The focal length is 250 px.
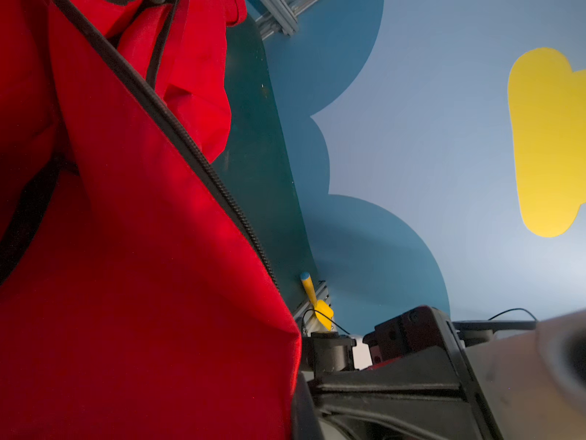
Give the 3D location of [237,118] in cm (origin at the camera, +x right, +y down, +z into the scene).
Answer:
(-11.8, -19.3, 52.8)

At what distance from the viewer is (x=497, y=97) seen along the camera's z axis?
22.09 inches

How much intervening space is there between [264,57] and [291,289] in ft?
1.916

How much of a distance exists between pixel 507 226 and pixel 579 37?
1.101 feet

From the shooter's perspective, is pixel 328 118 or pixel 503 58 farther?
pixel 328 118

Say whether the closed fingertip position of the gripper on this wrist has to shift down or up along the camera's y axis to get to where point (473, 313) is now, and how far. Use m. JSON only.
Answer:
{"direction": "down", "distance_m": 0.162}

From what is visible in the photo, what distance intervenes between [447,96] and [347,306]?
1.857 ft

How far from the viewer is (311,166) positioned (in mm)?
749

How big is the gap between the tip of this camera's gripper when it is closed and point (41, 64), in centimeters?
24.7

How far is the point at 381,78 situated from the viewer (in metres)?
0.649

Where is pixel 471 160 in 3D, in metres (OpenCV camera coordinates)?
(0.407, -0.122, 0.590)

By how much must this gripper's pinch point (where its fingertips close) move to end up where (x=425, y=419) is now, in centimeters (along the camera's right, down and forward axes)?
(6.9, 3.1, 2.5)

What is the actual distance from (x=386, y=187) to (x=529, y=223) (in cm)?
30.3

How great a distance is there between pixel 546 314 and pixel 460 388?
65.1cm

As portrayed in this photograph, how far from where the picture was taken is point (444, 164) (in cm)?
61.2

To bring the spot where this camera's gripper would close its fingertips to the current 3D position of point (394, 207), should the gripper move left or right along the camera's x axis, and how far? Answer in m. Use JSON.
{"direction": "right", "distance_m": 0.272}

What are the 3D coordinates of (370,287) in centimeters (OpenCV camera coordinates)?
(22.5, 18.9, 71.9)

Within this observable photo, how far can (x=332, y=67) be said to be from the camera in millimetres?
692

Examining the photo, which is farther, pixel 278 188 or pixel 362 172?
pixel 362 172

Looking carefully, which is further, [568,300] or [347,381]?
[568,300]

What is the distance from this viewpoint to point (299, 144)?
75.5cm

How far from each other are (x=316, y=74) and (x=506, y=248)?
2.032ft

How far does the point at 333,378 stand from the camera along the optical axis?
0.113 meters

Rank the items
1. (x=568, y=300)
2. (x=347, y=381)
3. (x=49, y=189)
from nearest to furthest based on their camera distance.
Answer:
1. (x=347, y=381)
2. (x=49, y=189)
3. (x=568, y=300)

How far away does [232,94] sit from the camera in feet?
1.741

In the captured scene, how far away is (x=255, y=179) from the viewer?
0.550 metres

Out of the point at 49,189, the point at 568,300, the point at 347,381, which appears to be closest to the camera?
the point at 347,381
